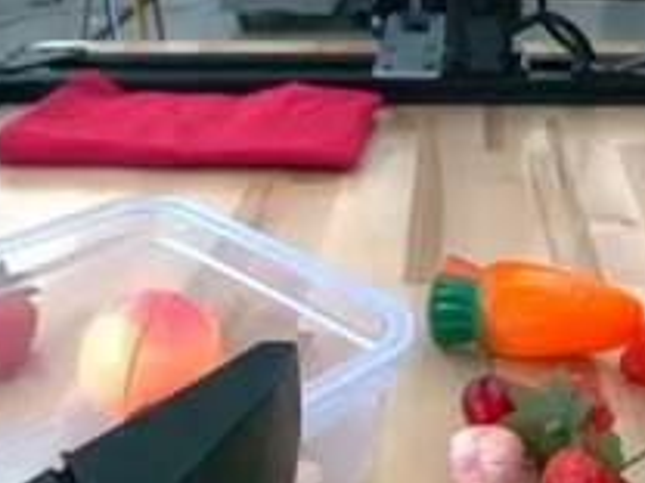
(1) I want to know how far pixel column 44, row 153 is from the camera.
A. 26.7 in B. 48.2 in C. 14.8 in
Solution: A
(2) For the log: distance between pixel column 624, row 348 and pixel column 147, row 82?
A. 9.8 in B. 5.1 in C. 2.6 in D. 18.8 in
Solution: D
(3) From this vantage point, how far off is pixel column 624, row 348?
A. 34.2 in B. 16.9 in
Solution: B
